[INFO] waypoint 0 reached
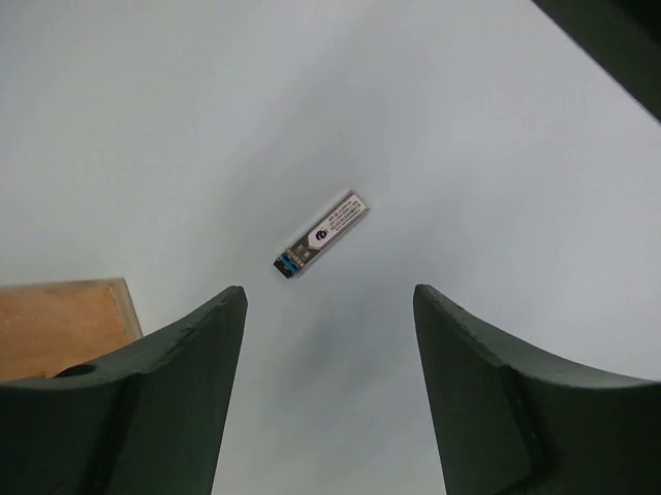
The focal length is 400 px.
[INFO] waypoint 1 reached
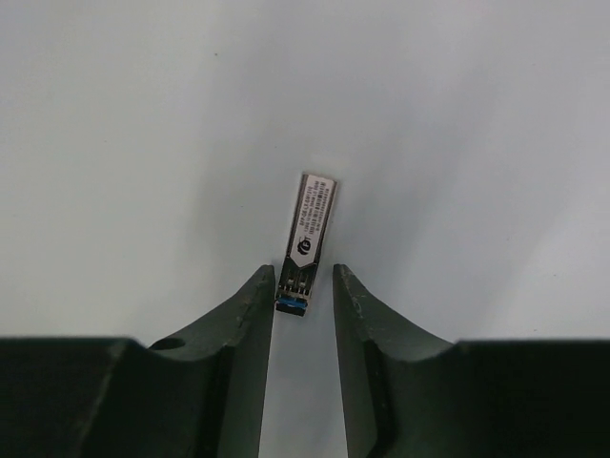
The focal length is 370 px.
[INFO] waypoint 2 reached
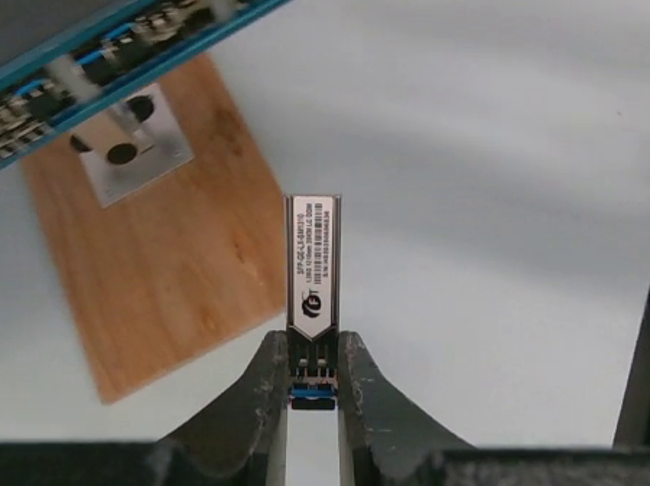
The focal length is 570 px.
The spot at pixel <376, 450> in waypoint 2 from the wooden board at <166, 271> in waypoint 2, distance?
Roughly 17.8 in.
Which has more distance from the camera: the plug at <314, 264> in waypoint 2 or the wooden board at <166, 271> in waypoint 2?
The wooden board lies farther out.
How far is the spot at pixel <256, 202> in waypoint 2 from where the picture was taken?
That's 20.2 in.
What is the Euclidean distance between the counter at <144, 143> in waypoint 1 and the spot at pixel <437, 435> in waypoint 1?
About 5.1 in.
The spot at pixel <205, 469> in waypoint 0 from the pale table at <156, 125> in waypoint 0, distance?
Roughly 6.8 in in a straight line.
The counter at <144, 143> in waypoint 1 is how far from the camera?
5.3 in.
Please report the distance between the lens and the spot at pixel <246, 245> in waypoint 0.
It's roughly 8.8 in from the lens.
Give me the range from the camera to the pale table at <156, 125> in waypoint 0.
8.3 in, roughly.
